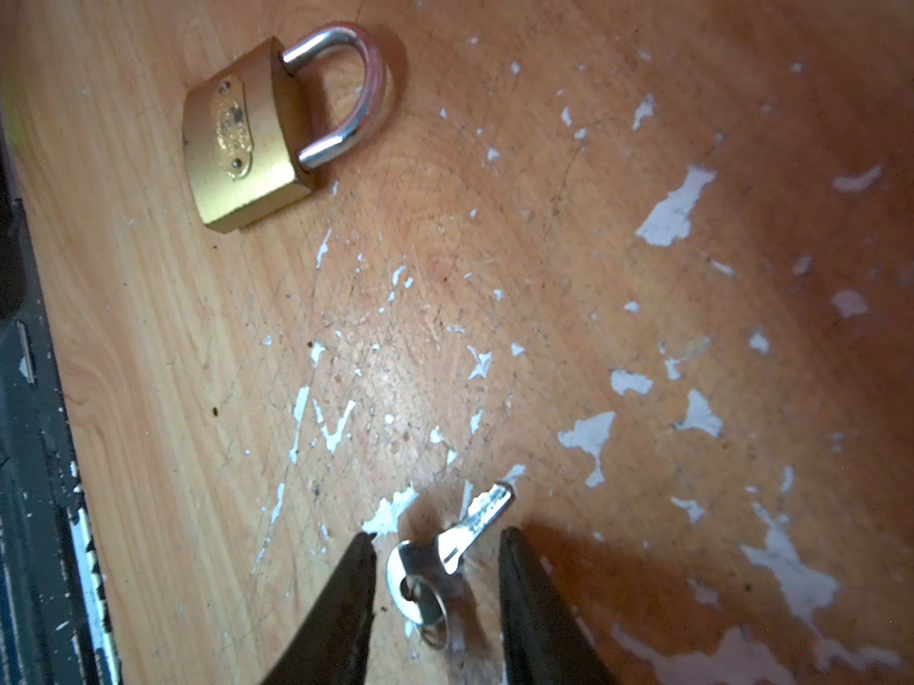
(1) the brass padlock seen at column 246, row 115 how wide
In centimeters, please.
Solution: Approximately 4.4 centimeters.
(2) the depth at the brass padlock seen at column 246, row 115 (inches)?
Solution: Approximately 4.7 inches.
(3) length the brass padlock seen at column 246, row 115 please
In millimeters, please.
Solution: Approximately 71 millimeters.
